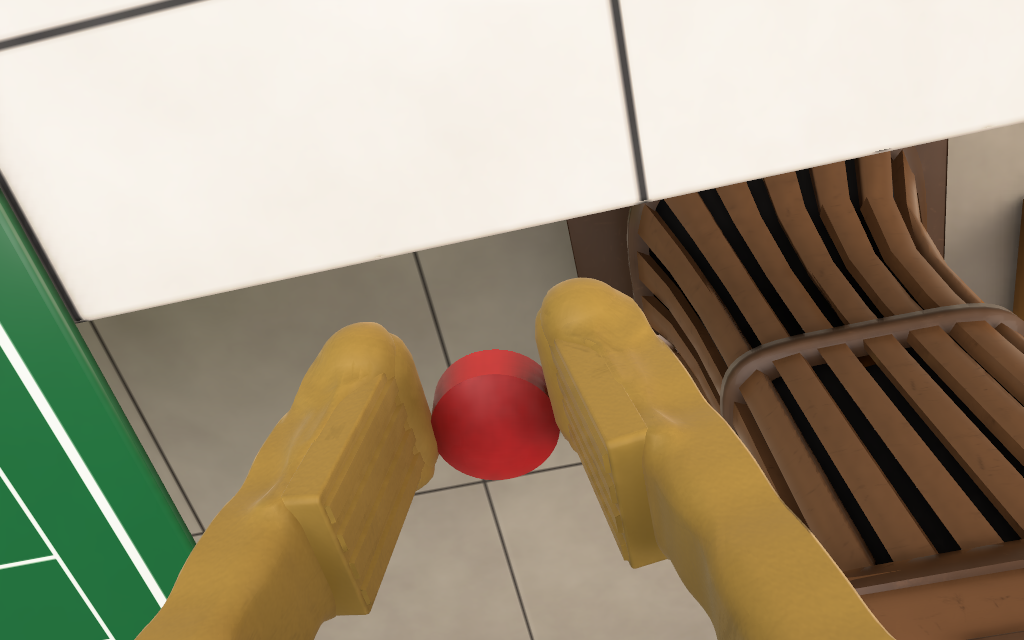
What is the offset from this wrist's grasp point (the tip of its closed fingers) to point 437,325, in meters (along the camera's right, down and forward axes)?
(-0.108, -0.001, 1.056)

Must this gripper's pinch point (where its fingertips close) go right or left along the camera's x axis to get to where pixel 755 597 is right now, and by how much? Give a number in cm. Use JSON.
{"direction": "right", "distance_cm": 2.7}

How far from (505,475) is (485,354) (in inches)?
0.85

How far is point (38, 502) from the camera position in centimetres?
38.3

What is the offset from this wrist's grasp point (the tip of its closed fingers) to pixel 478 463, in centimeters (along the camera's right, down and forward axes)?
(-0.1, 1.5, -0.1)

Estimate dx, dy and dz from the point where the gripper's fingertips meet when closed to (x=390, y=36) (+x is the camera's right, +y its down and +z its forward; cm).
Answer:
(-4.0, -11.5, 15.7)

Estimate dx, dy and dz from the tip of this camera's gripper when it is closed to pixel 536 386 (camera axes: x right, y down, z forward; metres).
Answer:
(0.009, 0.001, -0.005)

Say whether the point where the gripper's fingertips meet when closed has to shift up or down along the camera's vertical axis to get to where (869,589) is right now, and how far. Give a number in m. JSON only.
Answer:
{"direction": "down", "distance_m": 0.134}

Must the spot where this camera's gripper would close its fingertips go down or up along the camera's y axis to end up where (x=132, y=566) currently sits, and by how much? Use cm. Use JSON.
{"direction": "down", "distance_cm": 11.6}

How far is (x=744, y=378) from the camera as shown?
669 mm

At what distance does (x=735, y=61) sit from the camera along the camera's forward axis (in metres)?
0.30

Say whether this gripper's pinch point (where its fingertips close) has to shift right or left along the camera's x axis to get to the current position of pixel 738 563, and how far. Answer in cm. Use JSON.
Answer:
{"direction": "right", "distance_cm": 2.7}

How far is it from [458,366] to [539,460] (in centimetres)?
2.2

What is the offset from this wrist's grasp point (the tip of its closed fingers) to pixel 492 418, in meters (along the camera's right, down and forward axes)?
(0.001, 0.006, -0.006)

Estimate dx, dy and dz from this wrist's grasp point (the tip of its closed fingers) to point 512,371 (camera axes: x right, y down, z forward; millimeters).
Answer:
(5, -1, -5)

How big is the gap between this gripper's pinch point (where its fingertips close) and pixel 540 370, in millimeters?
10

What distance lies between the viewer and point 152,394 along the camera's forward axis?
124.1cm

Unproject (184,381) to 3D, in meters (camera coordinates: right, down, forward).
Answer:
(-0.510, 0.096, 1.231)

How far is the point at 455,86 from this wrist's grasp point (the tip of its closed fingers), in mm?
194

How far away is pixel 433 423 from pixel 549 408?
2.0 cm
